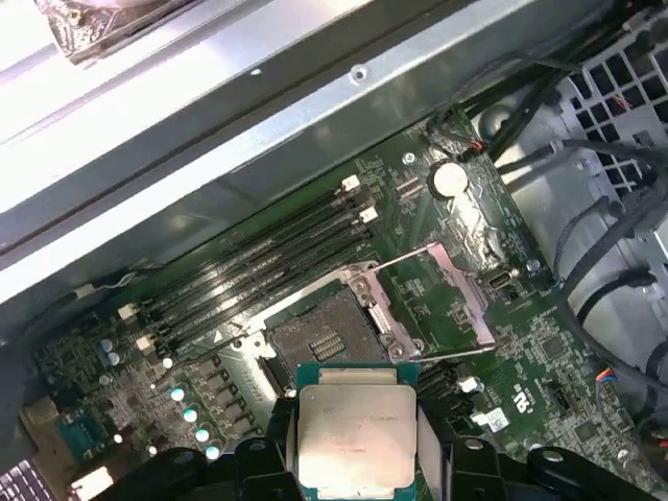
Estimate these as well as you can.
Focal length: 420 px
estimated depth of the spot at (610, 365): 26.6 centimeters
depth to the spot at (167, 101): 27.3 centimeters
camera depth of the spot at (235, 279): 25.3 centimeters
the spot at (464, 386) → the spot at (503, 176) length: 13.6 centimeters
